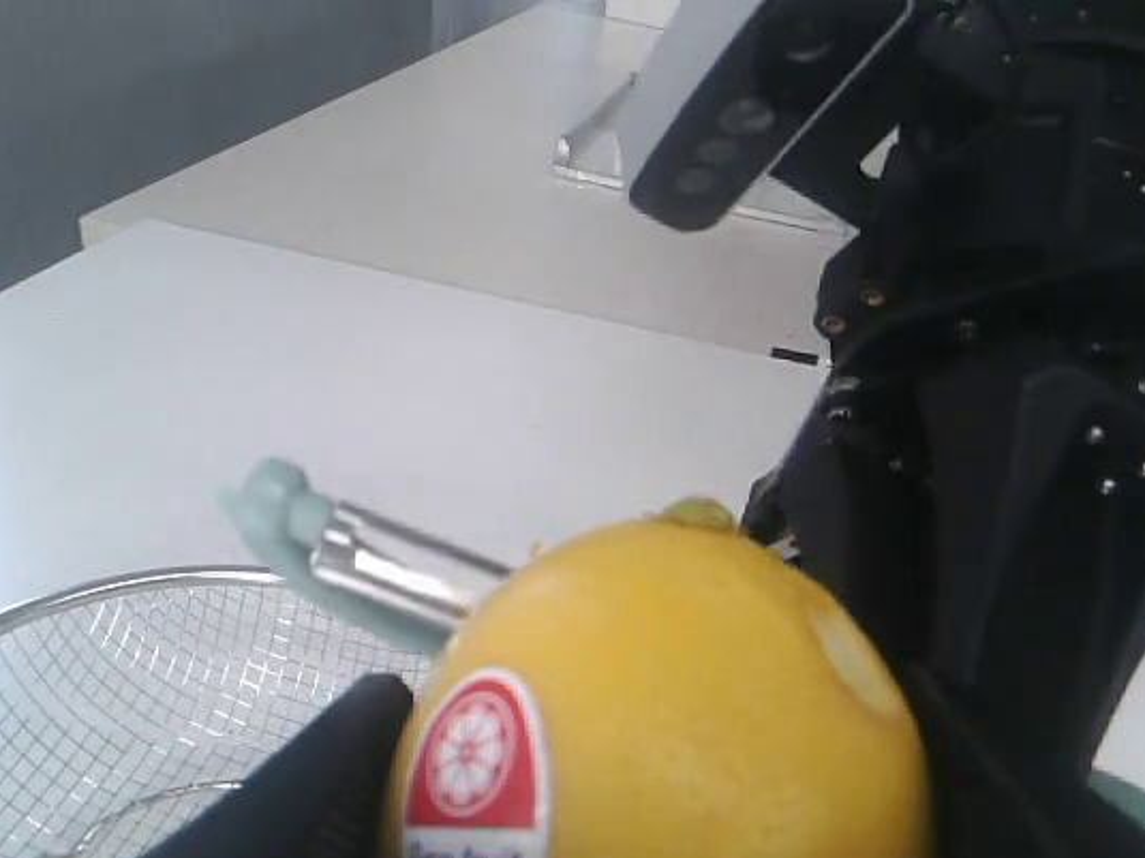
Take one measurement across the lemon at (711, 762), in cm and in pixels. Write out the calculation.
Physical size ≈ 4.9 cm
Edges: (394, 762), (923, 762)
Size in the image = 923 - 394 = 529 px
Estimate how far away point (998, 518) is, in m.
0.16
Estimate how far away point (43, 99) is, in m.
1.12
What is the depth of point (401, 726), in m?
0.10
